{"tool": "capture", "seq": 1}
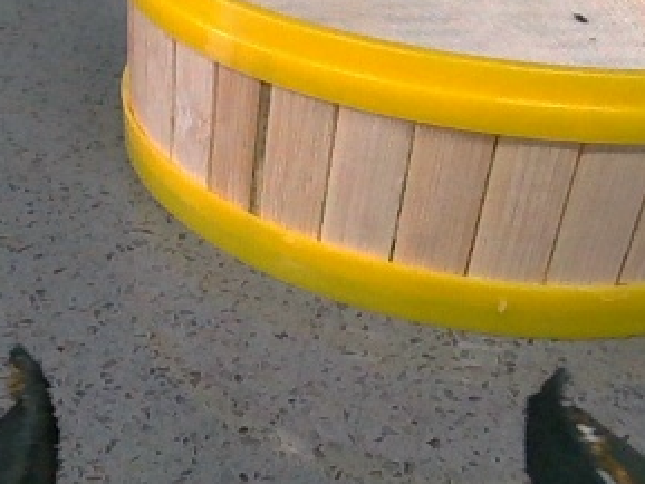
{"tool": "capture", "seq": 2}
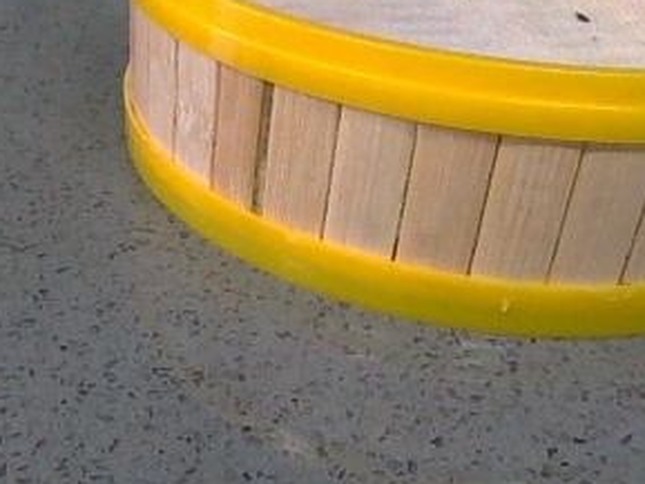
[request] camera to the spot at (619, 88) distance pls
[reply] 7.6 in
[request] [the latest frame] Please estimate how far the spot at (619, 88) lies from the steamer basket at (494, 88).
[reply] 1.0 in
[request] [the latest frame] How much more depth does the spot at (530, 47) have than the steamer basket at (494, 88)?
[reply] 5.0 in
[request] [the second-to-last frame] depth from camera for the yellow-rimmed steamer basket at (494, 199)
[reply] 8.1 in
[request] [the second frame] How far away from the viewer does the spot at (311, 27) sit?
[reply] 8.0 in
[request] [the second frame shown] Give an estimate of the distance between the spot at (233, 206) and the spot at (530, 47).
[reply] 5.6 in
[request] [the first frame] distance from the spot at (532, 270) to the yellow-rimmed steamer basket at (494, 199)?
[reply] 0.9 in
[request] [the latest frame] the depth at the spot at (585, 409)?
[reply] 8.1 in
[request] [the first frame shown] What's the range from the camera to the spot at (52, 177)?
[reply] 10.4 in
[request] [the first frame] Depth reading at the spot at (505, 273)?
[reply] 8.5 in
